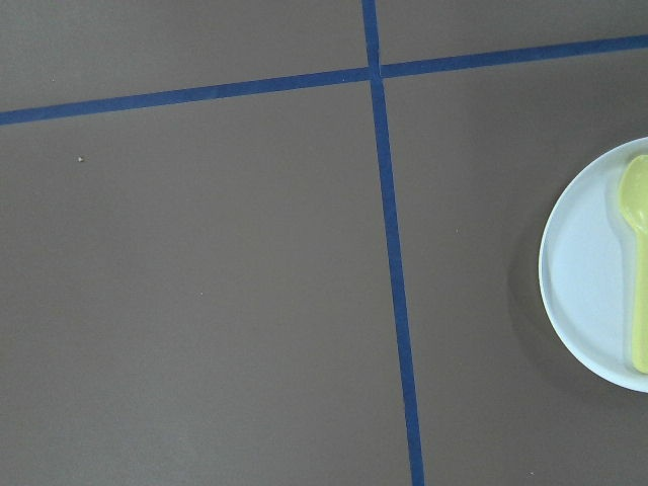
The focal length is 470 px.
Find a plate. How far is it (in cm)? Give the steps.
Pixel: (581, 294)
Edges: (593, 161), (593, 372)
Size in pixels = 372 - 161 = 211 px
Actual size ≈ 15.7 cm
Distance from the camera = focal length × actual size / size in pixels = 470 × 15.7 / 211 = 35.0 cm
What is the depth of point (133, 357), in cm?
37.7
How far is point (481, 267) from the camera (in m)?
0.365
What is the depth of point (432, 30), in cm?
35.5
